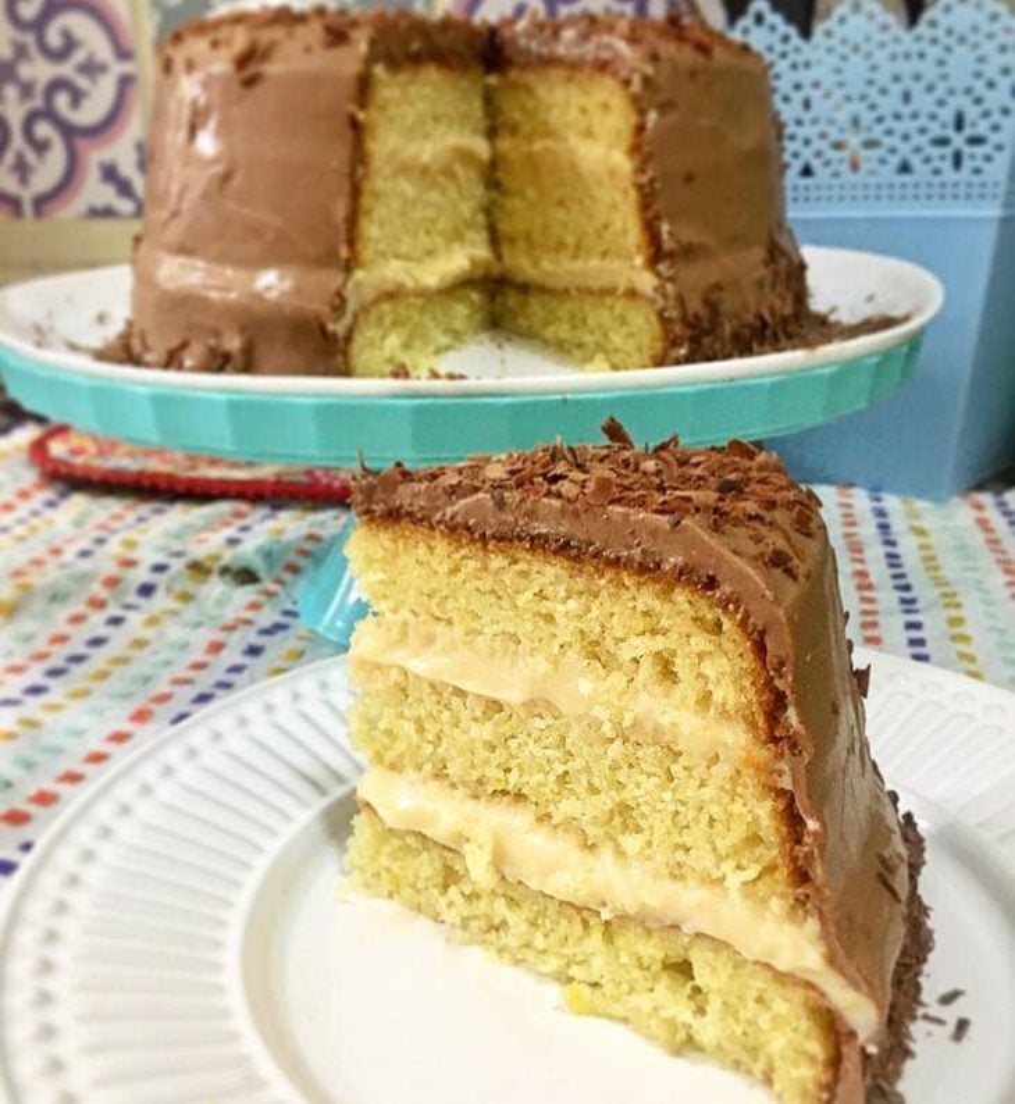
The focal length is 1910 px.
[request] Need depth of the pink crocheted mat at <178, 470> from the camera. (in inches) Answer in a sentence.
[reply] That's 25.9 inches.
